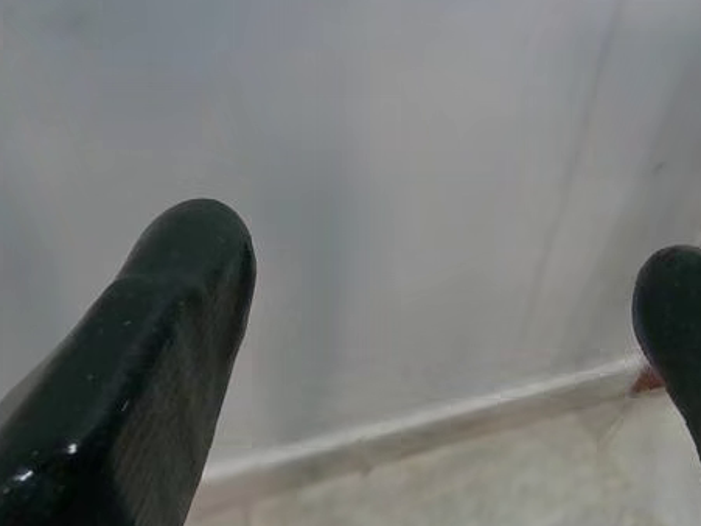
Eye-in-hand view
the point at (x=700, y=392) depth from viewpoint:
3.3 in
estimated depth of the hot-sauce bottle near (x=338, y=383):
no hot-sauce bottle in view
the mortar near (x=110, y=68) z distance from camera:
no mortar in this image
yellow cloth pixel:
not in view
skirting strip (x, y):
(x=417, y=419)
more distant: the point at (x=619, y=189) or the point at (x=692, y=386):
the point at (x=619, y=189)
